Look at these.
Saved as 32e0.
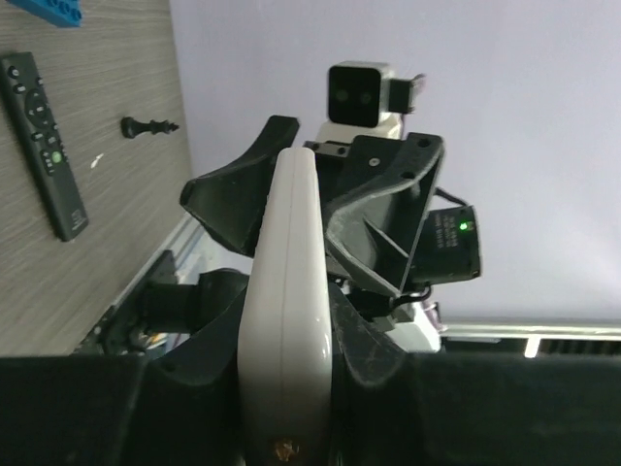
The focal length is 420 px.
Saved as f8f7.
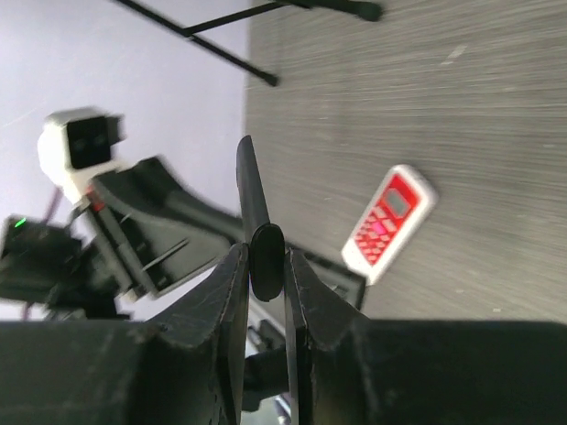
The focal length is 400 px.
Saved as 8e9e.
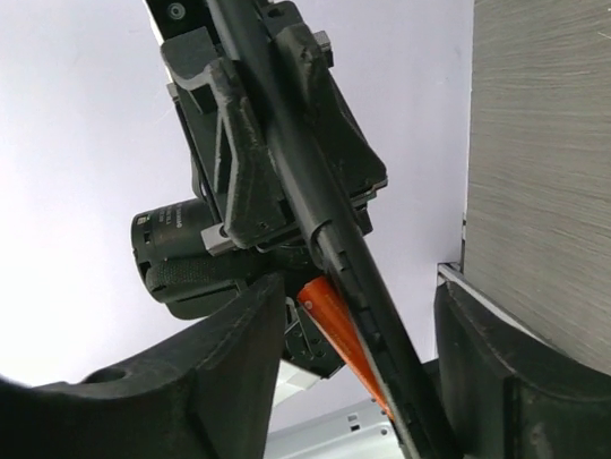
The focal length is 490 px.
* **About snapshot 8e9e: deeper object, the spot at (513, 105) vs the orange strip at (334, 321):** The spot at (513, 105)
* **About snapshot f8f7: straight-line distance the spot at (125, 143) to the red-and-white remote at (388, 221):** 0.497m
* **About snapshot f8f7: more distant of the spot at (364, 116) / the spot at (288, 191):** The spot at (288, 191)
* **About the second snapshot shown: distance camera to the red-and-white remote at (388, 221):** 0.392m
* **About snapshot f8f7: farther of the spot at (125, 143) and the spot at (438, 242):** The spot at (125, 143)
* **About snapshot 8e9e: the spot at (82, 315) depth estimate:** 0.703m
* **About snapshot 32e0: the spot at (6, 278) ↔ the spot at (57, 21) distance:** 0.218m
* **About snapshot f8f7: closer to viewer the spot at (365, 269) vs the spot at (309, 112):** The spot at (365, 269)
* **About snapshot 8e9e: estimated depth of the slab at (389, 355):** 0.110m
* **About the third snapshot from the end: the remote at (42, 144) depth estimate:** 0.326m
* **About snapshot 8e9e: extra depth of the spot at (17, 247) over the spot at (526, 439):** 0.613m
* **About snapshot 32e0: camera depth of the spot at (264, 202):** 0.268m
